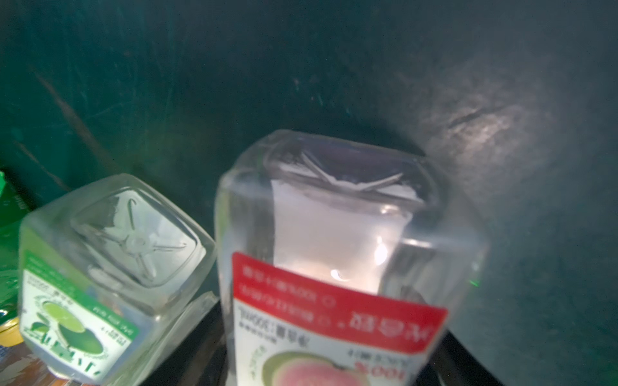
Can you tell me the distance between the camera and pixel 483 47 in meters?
0.061

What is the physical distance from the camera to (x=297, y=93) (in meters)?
0.077

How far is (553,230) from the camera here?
0.251ft

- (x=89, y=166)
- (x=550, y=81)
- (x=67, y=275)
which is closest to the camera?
(x=550, y=81)

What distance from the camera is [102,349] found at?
0.109 metres

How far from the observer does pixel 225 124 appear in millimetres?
88

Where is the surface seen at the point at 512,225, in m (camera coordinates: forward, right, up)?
(0.079, 0.074, -0.016)

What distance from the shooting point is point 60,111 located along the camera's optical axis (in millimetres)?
103

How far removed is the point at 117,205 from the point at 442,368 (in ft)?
0.431

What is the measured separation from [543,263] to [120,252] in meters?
0.164

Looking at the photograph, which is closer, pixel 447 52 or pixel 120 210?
pixel 447 52

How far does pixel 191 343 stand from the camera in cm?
6.6

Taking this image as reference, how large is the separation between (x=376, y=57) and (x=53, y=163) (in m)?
0.174

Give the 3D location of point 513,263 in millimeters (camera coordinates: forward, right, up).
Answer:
(85, 80, -31)

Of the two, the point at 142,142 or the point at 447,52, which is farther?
the point at 142,142

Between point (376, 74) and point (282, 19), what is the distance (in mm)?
34

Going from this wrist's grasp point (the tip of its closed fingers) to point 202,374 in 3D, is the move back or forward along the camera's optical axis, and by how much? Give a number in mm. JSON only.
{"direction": "back", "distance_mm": 25}

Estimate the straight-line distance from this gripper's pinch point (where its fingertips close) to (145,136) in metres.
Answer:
0.101

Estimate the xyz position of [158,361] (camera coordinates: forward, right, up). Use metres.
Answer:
(0.103, -0.072, -0.081)

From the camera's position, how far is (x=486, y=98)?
0.214 feet

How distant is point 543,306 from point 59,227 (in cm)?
19.3

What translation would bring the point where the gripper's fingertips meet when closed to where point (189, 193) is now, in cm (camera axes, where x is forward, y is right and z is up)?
(1.3, -5.9, 4.4)

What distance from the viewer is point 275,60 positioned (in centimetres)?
7.4

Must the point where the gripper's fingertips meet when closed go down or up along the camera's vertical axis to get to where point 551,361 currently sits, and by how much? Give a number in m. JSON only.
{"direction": "down", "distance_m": 0.029}

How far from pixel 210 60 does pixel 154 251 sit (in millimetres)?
77

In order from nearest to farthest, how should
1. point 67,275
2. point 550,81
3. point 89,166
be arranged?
point 550,81 < point 67,275 < point 89,166

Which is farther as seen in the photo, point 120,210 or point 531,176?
point 120,210
